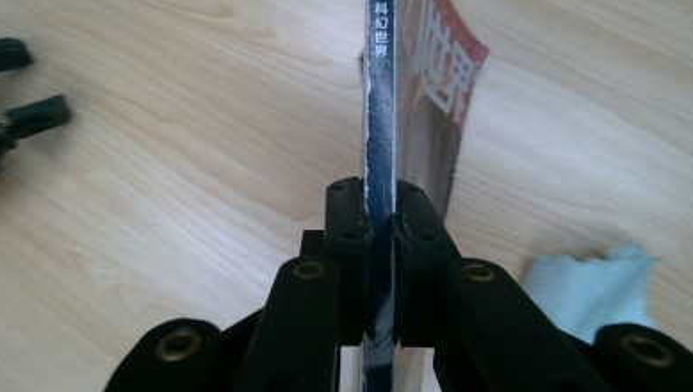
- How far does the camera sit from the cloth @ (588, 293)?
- 9.7 inches
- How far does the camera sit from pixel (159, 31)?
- 11.6 inches
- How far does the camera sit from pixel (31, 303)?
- 11.7 inches
